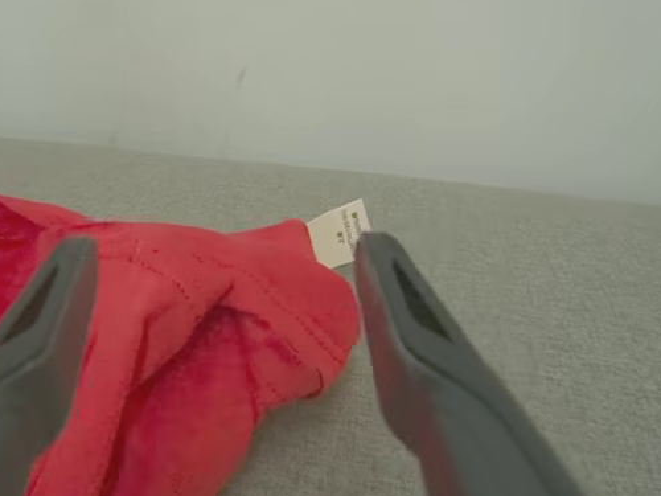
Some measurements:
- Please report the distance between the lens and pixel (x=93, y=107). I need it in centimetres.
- Approximately 56.2 centimetres.
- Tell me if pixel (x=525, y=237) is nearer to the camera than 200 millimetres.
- No
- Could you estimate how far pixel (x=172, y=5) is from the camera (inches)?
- About 20.0 inches.
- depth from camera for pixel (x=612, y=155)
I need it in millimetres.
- I'd say 534 millimetres.
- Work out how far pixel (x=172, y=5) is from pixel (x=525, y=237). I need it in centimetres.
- My estimate is 33.8 centimetres.
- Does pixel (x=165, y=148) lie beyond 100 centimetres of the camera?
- No
